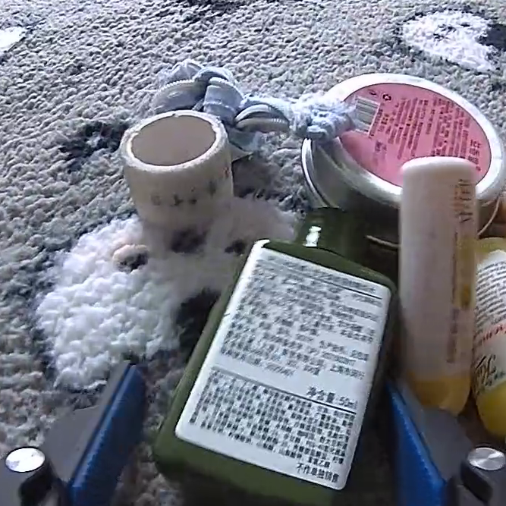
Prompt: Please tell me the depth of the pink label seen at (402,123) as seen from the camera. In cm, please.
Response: Roughly 13.9 cm from the viewpoint.

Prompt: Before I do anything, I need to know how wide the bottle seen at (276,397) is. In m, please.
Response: Just about 0.039 m.

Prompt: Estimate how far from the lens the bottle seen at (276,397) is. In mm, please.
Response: It's 90 mm away.

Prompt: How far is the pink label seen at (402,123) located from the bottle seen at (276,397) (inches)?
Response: Roughly 3.7 in.

